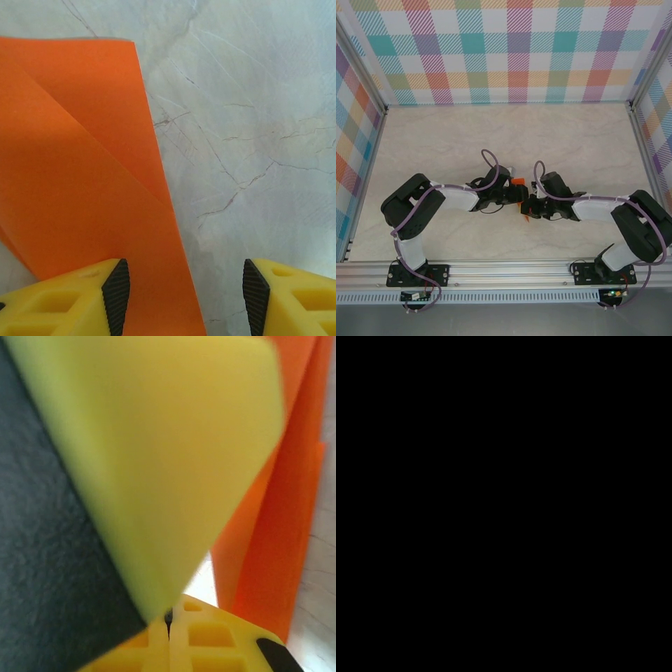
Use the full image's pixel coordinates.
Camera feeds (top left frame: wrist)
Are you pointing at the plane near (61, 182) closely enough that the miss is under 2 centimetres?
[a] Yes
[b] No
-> [b]
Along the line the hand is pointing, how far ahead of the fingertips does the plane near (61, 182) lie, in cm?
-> 0.5 centimetres
